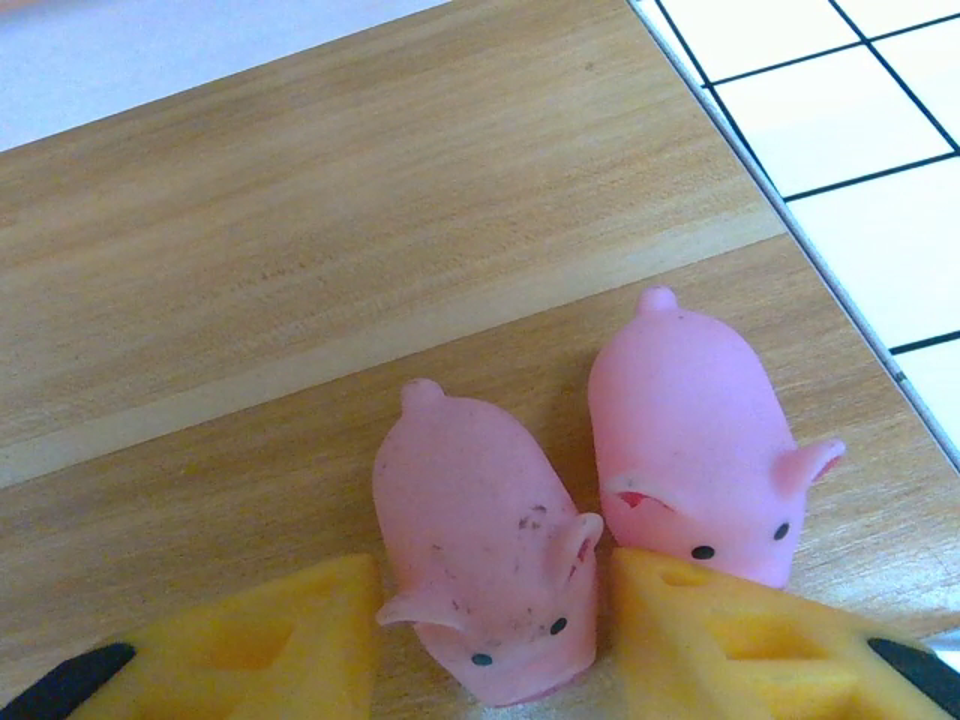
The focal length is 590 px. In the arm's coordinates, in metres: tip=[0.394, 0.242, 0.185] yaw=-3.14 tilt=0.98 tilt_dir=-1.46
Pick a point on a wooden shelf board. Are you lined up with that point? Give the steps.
Wooden shelf board: pixel (299, 269)
Going straight down, the gripper lands at: (492, 584)
Error right in the image ≈ -0.047 m
Error up in the image ≈ 0.076 m
Image right, in the arm's axes = (cos(yaw), sin(yaw)) = (cos(-3.14), sin(-3.14)) = (-1.000, -0.002)
Image up, in the arm's axes = (-sin(yaw), cos(yaw)) = (0.002, -1.000)
Move = error right * image right + error up * image up = -0.047 * (-1.000, -0.002) + 0.076 * (0.002, -1.000) = (0.047, -0.076) m
Goal = tip + move = (0.394, 0.242) + (0.047, -0.076) = (0.441, 0.166) m
Length of the move = sqrt(0.047^2 + (-0.076)^2) = 0.089 m
Lined up (within 0.02 m)? 0.089 >= 0.02, so no
